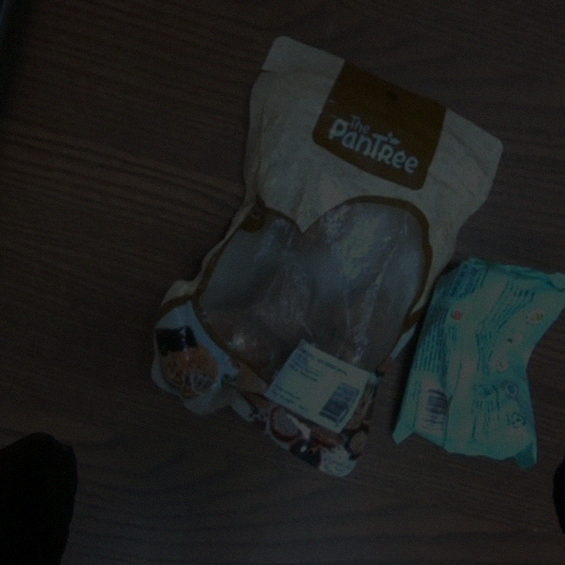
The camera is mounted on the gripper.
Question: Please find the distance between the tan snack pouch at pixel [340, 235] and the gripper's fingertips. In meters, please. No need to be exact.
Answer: 0.19m away.

